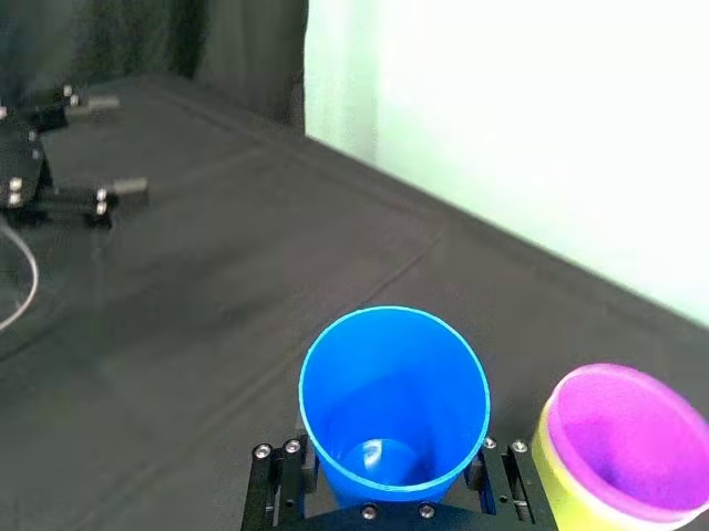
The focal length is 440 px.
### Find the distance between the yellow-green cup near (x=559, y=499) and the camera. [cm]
Somewhere near 18.1 cm.

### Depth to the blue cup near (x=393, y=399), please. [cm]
The camera is 18.1 cm from the blue cup near (x=393, y=399).

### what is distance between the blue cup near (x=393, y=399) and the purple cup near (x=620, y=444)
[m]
Just about 0.122 m.

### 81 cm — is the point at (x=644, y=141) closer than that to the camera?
Yes

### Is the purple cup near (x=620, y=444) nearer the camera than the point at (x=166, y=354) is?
Yes

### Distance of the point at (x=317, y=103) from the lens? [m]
Maybe 0.916 m.

